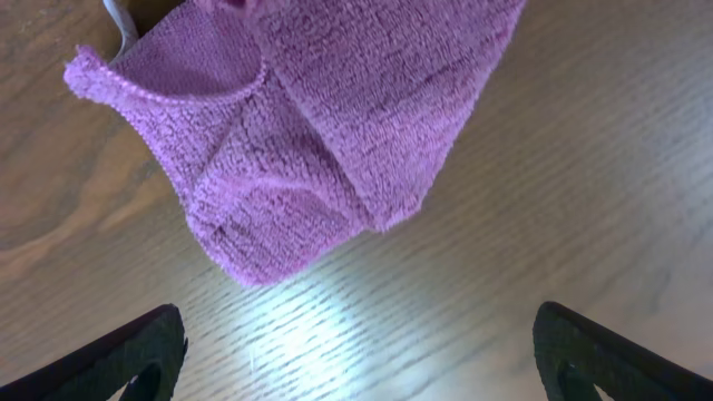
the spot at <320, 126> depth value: 13.6 centimeters
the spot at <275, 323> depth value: 19.5 centimeters
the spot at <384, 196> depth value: 14.7 centimeters
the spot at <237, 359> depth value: 20.1 centimeters
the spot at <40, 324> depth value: 19.6 centimeters
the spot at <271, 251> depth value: 16.1 centimeters
